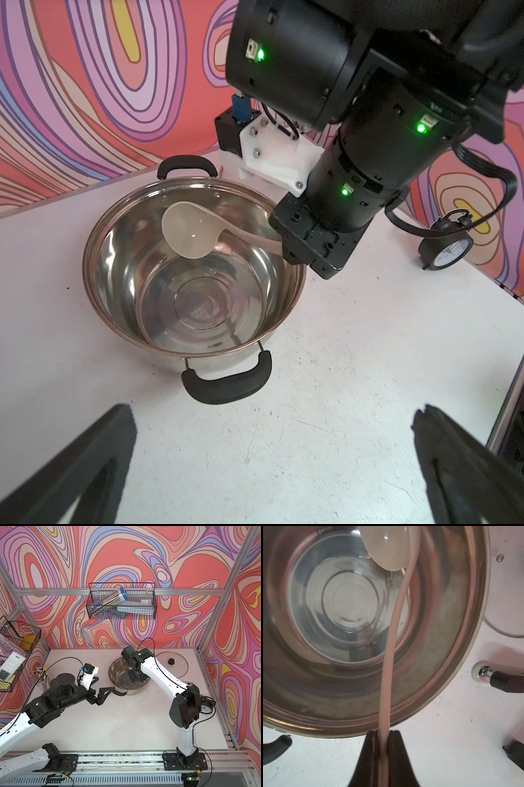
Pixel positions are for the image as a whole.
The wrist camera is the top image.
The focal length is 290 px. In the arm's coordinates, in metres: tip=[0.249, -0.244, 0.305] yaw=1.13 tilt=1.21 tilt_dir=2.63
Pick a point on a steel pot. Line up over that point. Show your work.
Steel pot: pixel (113, 272)
Going straight down, the gripper lands at: (224, 502)
Offset right in the picture ≈ -0.161 m
Offset up in the picture ≈ 0.201 m
Picture right, in the arm's axes = (cos(yaw), sin(yaw)) = (cos(1.13), sin(1.13)) = (0.427, 0.904)
Picture up, in the arm's axes = (-sin(yaw), cos(yaw)) = (-0.904, 0.427)
Move = offset right × picture right + offset up × picture up = -0.161 × (0.427, 0.904) + 0.201 × (-0.904, 0.427) = (-0.250, -0.060) m
New position = tip + move = (0.249, -0.244) + (-0.250, -0.060) = (-0.001, -0.304) m
Length of the move = √((-0.250)² + (-0.060)²) = 0.257 m
Lined up to begin with (within 0.02 m)? 0.257 ≥ 0.02, so no
